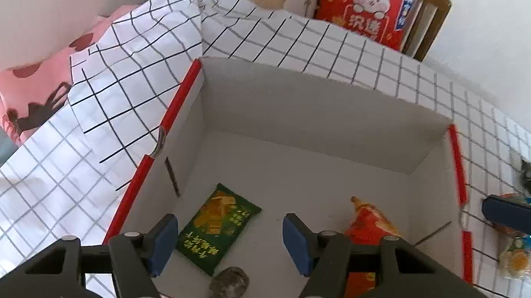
The width of the green biscuit packet is 46mm.
The range from the camera to the white black-grid cloth at x=128, y=76 is 375mm.
